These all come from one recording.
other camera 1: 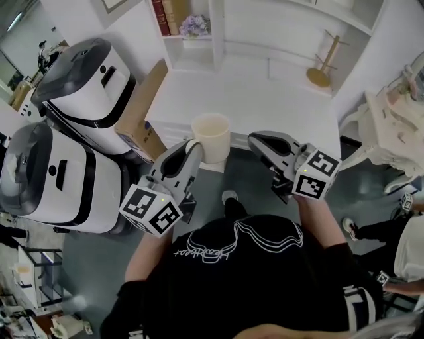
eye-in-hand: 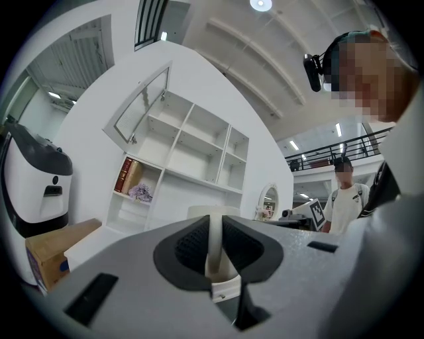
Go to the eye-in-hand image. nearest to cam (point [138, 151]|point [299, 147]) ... point [138, 151]
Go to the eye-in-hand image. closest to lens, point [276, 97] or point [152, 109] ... point [152, 109]
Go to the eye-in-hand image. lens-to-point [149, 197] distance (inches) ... 22.2
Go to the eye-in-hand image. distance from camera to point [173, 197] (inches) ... 32.5
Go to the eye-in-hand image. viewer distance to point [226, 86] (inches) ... 57.0
